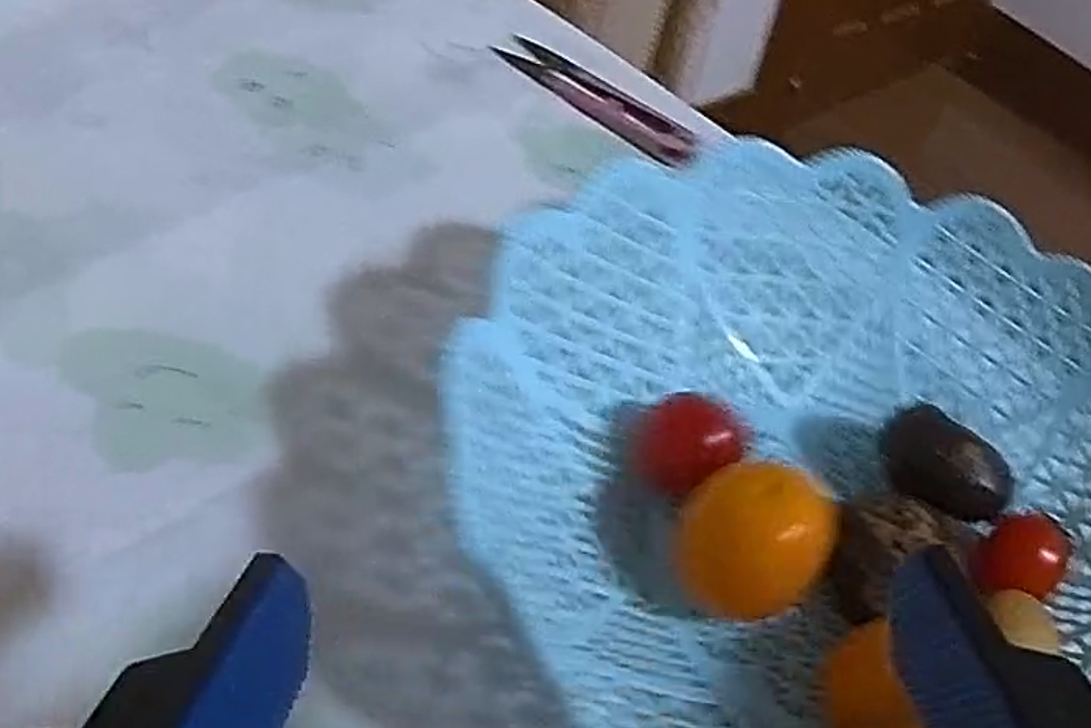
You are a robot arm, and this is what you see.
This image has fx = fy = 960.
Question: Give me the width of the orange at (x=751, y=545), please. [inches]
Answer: 1.4 in

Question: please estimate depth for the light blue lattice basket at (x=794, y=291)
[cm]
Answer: 28.9 cm

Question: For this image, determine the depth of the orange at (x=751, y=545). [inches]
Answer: 7.9 in

